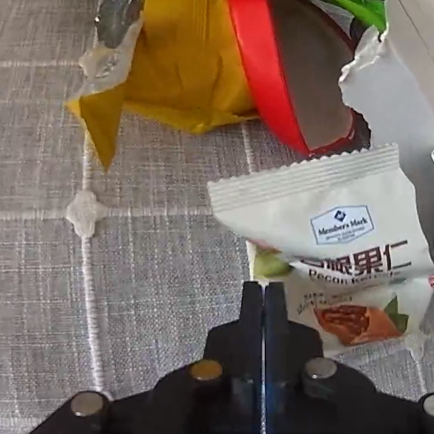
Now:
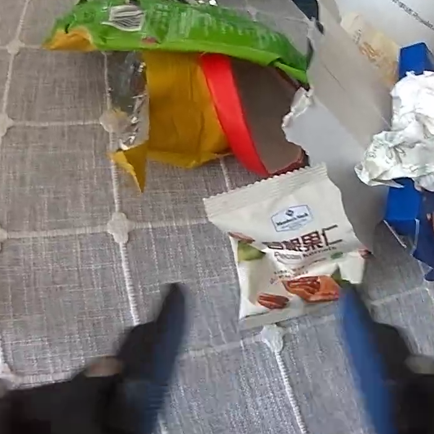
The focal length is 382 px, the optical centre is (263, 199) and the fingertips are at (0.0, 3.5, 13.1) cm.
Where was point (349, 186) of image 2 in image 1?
[420, 181]
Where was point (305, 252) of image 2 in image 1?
[356, 276]
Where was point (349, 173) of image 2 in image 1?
[422, 162]
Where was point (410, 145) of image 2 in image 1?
out of view
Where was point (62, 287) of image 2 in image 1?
out of view
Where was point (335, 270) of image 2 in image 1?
[391, 300]
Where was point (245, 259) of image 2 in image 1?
[265, 274]
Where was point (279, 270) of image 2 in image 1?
[311, 293]
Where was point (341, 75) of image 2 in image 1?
[421, 22]
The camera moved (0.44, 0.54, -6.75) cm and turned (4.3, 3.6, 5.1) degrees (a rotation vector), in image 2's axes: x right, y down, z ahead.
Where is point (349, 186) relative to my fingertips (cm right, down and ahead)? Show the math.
In image 1: (420, 181)
Lens distortion: too large to triangulate
Estimated depth ≈ 22.5 cm
Right of the camera = (x − centre x) × depth ÷ focal length = (349 − 263) × 22.5 ÷ 382 = 5.1 cm
Down from the camera = (y − centre y) × depth ÷ focal length = (186 − 199) × 22.5 ÷ 382 = -0.8 cm
Offset = (right, down, depth) − fingertips = (5.1, -0.8, 22.5) − (0.0, 3.5, 13.1) = (5.1, -4.3, 9.4) cm
Would closing now pinch that exact spot? no
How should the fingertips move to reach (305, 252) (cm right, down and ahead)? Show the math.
In image 1: (356, 276)
Lens distortion: small
Without the rotation = (356, 276) rotated by (-4.3, -3.6, -5.1) degrees = (340, 297)
Shift in y = 297 − 252 = 45 px
Pixels from centre = 297 − 199 = 98 px
Depth = (focal length × move down − pixels from centre × move ahead) ÷ shift = (382 × 0.54 − 98 × (-6.75)) ÷ 45 = (206.28 − (-661.5)) ÷ 45 = 867.78 ÷ 45 = 19.3 cm
Right of the camera = (x − centre x) × depth ÷ focal length = (305 − 263) × 19.3 ÷ 382 = 2.1 cm
Down from the camera = (y − centre y) × depth ÷ focal length = (252 − 199) × 19.3 ÷ 382 = 2.7 cm
Offset = (right, down, depth) − fingertips = (2.1, 2.7, 19.3) − (0.0, 3.5, 13.1) = (2.1, -0.8, 6.2) cm
Would closing now pinch that exact spot? no
